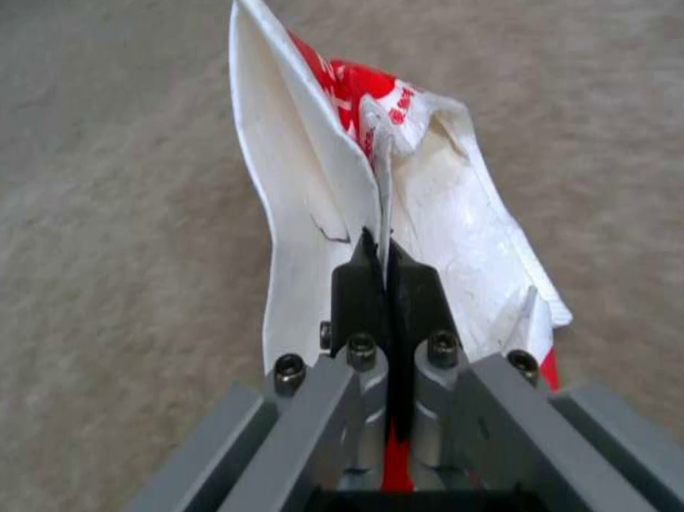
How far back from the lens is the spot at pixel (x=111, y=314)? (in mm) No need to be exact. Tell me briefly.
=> It's about 136 mm away.
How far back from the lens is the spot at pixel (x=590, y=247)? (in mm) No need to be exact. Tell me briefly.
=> It's about 125 mm away.
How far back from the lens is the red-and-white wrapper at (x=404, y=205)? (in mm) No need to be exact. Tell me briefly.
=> It's about 146 mm away.
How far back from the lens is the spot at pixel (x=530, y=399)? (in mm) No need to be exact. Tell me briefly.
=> It's about 69 mm away.
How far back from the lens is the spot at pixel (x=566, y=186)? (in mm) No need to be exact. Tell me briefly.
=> It's about 133 mm away.
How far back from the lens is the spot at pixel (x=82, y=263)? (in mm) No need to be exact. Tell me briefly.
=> It's about 146 mm away.
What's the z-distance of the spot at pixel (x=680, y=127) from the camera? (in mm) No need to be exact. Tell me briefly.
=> The depth is 137 mm.
